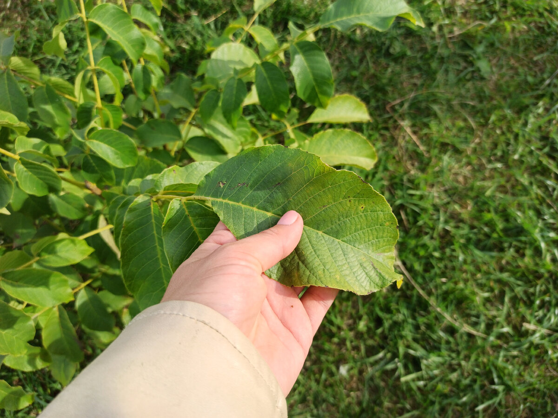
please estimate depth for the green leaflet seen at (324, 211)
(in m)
0.307 m
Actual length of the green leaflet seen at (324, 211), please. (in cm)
13.5 cm
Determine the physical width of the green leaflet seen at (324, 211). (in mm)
78 mm
